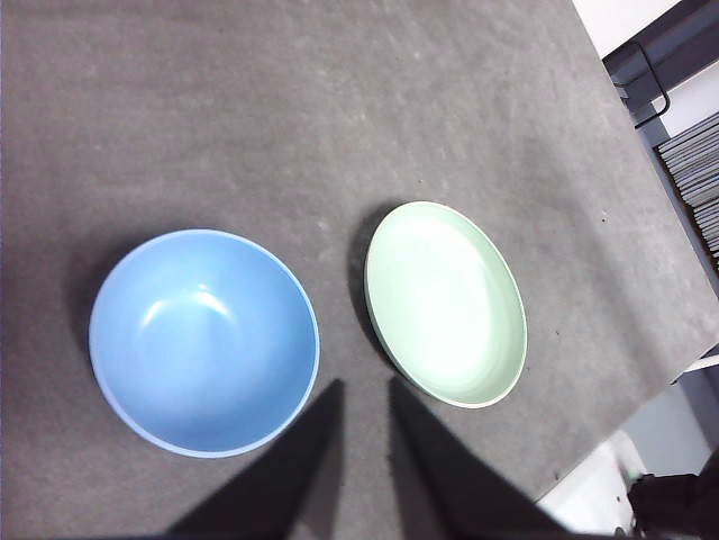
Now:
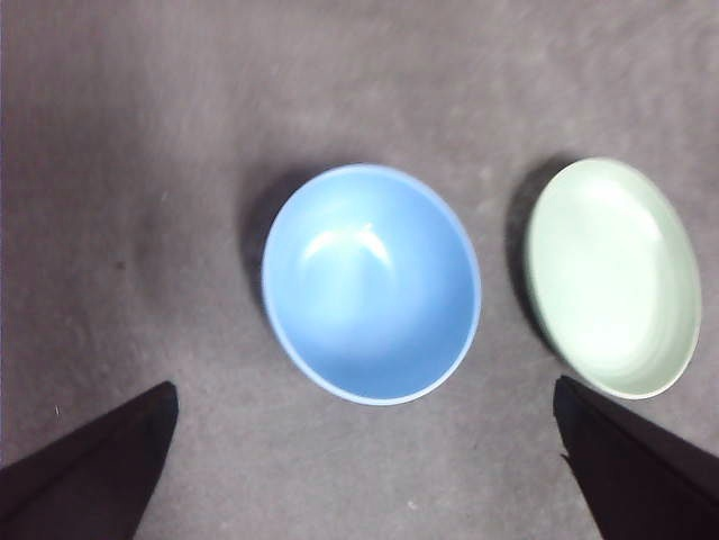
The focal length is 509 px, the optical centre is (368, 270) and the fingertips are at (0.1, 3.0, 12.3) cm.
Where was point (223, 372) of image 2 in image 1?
[65, 458]
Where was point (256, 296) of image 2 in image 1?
[91, 374]
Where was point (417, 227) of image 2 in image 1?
[254, 281]
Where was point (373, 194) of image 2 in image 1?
[204, 255]
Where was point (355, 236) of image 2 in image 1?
[193, 298]
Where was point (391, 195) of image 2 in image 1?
[223, 254]
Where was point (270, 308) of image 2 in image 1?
[103, 386]
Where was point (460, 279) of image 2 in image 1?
[299, 326]
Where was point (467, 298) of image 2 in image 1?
[307, 343]
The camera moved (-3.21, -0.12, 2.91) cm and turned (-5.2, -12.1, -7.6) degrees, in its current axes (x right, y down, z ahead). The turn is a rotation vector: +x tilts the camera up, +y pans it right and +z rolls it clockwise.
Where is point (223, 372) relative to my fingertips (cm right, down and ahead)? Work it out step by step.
Same point in image 1: (65, 458)
Lens distortion: small
Corrected for the turn = (65, 458) rotated by (5.2, 12.1, 7.6) degrees = (185, 362)
Shift in x = 185 - 223 = -38 px
Pixels from centre = 185 - 368 = -183 px
Depth = (focal length × move right - pixels from centre × move ahead) / shift = (509 × (-3.21) - (-183) × 2.91) / (-38) = (-1633.89 - (-532.53)) / (-38) = -1101.36 / (-38) = 29.0 cm
Right of the camera = (x - centre x) × depth / focal length = (223 - 368) × 29.0 / 509 = -8.3 cm
Down from the camera = (y - centre y) × depth / focal length = (372 - 270) × 29.0 / 509 = 5.8 cm
Offset = (right, down, depth) - fingertips = (-8.3, 5.8, 29.0) - (0.1, 3.0, 12.3) = (-8.4, 2.8, 16.7) cm
Between the fingers? no
